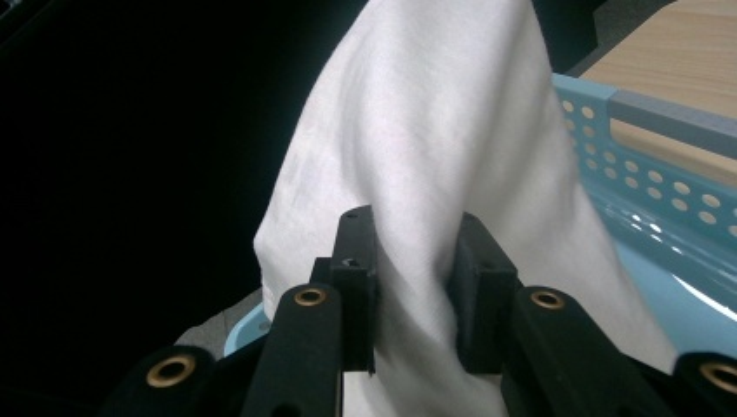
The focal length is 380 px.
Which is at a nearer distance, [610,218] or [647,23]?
[610,218]

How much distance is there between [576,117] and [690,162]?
8.5cm

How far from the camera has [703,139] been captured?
0.19 metres

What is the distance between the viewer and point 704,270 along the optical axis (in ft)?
0.71

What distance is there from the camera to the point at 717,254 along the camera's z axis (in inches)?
8.55

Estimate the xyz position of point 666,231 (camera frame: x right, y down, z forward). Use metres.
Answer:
(0.189, 0.015, 0.238)

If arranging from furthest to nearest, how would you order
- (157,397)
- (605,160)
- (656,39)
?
(656,39) → (605,160) → (157,397)

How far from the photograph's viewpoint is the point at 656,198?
0.780 ft

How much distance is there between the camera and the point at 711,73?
0.962 ft

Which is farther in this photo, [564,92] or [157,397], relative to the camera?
[564,92]

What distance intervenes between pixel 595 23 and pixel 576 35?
11.0 centimetres

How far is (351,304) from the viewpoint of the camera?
7.4cm

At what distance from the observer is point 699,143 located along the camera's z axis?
7.48 inches

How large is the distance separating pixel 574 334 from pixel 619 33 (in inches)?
61.33

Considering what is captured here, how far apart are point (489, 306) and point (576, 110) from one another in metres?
0.23

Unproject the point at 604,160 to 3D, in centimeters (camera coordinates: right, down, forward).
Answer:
(16.1, -3.3, 25.7)

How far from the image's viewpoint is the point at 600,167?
265 mm
